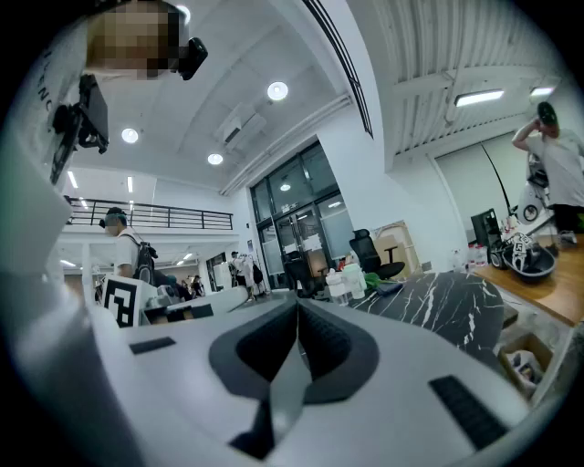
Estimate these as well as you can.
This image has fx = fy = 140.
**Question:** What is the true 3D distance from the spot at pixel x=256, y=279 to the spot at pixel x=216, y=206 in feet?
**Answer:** 10.7

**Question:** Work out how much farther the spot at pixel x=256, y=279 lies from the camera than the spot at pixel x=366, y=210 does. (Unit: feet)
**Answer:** 4.5

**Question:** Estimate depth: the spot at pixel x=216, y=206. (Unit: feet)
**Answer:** 16.5

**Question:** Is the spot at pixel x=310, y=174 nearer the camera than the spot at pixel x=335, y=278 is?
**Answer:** No

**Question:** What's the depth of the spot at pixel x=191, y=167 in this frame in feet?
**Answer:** 13.8

